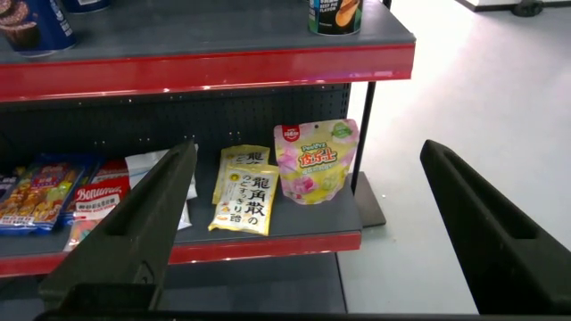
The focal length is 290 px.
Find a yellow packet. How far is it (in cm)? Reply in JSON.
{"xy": [243, 213], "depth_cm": 64.9}
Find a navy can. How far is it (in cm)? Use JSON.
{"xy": [34, 26], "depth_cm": 30.7}
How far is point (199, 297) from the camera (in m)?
0.931
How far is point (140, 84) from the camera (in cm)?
33.0
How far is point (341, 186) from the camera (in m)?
0.709
